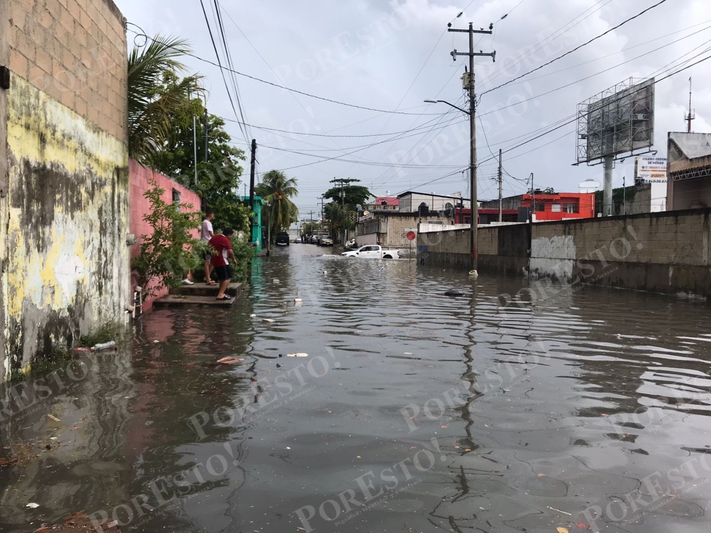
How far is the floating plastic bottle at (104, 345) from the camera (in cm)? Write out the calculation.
Endpoints: (90, 348), (116, 344)
Actual size: about 33.4 cm
Apparent size = sqrt((116 - 90)^2 + (348 - 344)^2) = 26 px
Focal length: about 580 px
Distance = focal length * actual size / apparent size = 580 * 33.4 / 26 = 745.1 cm
